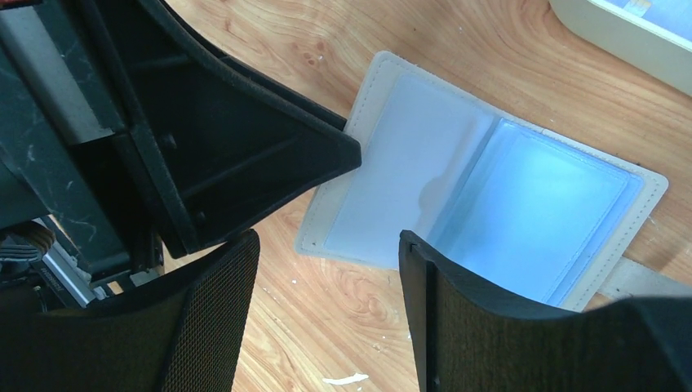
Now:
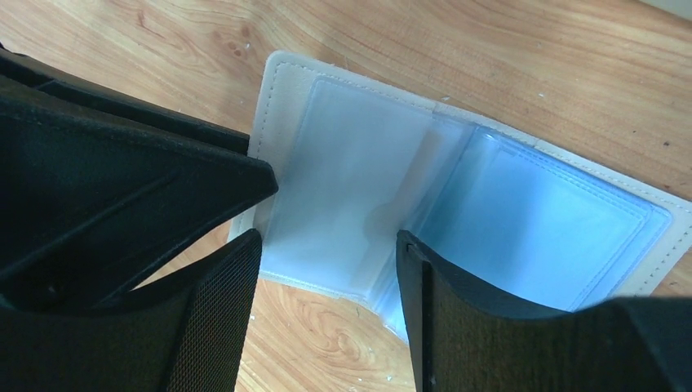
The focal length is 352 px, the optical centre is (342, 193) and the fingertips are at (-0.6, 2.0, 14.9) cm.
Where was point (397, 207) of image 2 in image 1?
[445, 180]
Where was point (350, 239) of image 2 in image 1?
[401, 211]
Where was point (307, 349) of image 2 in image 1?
[340, 310]
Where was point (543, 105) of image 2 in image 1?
[552, 127]
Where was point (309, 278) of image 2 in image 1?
[350, 252]
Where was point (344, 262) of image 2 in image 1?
[388, 234]
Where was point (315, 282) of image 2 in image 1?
[354, 256]
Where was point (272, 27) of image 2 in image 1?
[344, 45]
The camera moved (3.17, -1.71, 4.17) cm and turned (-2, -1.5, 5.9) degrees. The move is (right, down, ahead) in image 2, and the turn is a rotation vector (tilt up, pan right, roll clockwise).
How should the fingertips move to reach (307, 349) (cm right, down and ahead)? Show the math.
In image 1: (340, 310)
Lens distortion: small
With the camera's turn undone = (340, 310) rotated by (2, 1.5, -5.9) degrees = (360, 296)
Shift in x = 360 - 307 = 53 px
Pixels from centre = 360 - 342 = 18 px
Depth = (focal length · move right - pixels from centre · move ahead) / shift = (352 · 3.17 - 18 · 4.17) / 53 = (1115.84 - 75.06) / 53 = 1040.78 / 53 = 19.6 cm
Right of the camera = (x - centre x) · depth / focal length = (307 - 342) · 19.6 / 352 = -1.9 cm
Down from the camera = (y - centre y) · depth / focal length = (349 - 193) · 19.6 / 352 = 8.7 cm
From the fingertips = (right, down, depth) - fingertips = (-1.9, 8.7, 19.6) - (-0.6, 2.0, 14.9) = (-1.3, 6.7, 4.7) cm
Would the fingertips close on that exact spot? no
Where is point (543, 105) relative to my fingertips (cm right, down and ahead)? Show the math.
In image 1: (552, 127)
Lens distortion: small, but the parallax is too slight for a reliable depth
Depth by eye ≈ 13.3 cm
Right of the camera = (x - centre x) · depth / focal length = (543 - 342) · 13.3 / 352 = 7.6 cm
Down from the camera = (y - centre y) · depth / focal length = (105 - 193) · 13.3 / 352 = -3.3 cm
From the fingertips = (right, down, depth) - fingertips = (7.6, -3.3, 13.3) - (-0.6, 2.0, 14.9) = (8.2, -5.3, -1.6) cm
Would the fingertips close on that exact spot? no
